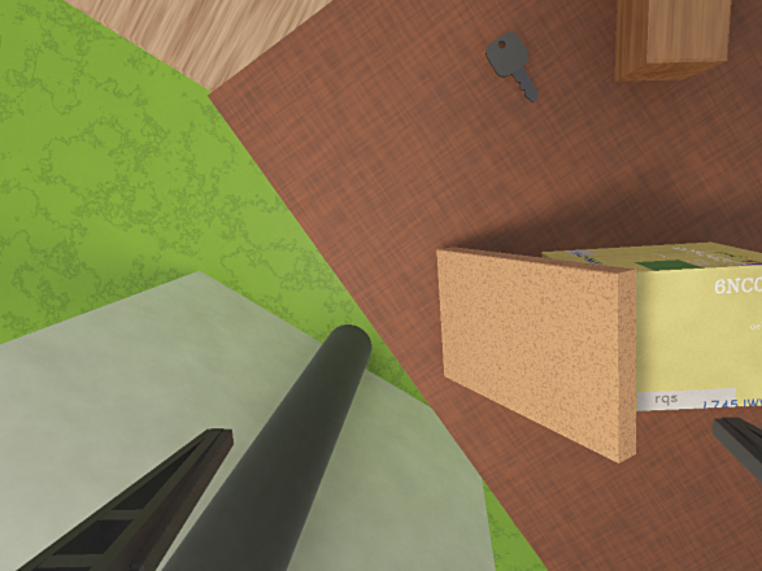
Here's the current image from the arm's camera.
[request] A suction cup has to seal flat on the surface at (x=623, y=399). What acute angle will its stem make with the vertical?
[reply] roughly 32°
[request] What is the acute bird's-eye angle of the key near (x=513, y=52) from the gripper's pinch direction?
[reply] roughly 59°
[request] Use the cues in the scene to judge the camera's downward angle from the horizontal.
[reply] roughly 77°
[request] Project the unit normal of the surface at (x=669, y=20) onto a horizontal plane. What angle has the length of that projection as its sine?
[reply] roughly 0°
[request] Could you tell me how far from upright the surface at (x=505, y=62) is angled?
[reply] roughly 90°
